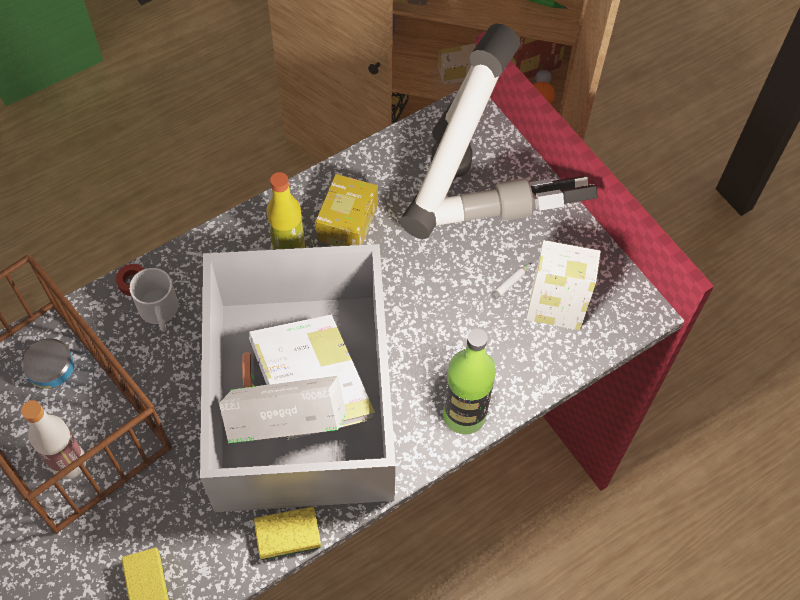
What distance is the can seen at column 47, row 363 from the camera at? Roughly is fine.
2.0 meters
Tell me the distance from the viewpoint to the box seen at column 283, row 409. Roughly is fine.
1.8 meters
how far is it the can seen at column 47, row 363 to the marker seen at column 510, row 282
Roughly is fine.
0.8 meters
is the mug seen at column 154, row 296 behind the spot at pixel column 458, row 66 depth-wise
No
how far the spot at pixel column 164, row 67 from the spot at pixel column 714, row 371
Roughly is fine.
1.9 meters
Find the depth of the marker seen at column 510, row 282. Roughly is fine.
2.1 meters
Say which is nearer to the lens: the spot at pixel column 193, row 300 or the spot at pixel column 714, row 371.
The spot at pixel column 193, row 300
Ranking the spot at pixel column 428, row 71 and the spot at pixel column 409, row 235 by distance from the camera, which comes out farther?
The spot at pixel column 428, row 71
